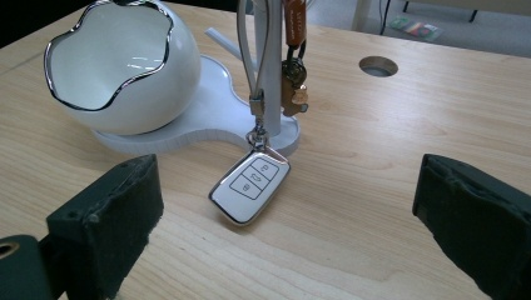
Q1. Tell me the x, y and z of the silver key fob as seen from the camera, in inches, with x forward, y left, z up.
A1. (8.3, 0.7, -1.3)

